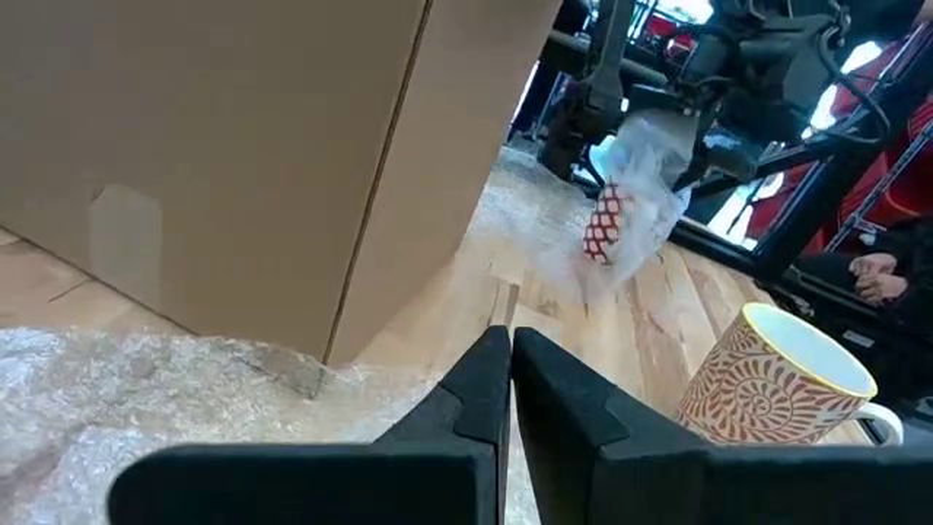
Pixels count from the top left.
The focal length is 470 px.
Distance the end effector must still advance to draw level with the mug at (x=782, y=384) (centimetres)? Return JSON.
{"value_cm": 13.9}
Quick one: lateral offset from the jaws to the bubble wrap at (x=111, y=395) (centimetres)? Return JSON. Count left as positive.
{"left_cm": 17.6}
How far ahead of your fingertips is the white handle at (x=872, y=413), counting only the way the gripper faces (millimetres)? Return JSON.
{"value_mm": 146}
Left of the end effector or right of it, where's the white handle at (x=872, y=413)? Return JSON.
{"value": "right"}
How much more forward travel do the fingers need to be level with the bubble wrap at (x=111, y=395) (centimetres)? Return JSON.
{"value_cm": 8.5}
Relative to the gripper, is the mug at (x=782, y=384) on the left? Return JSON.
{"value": false}
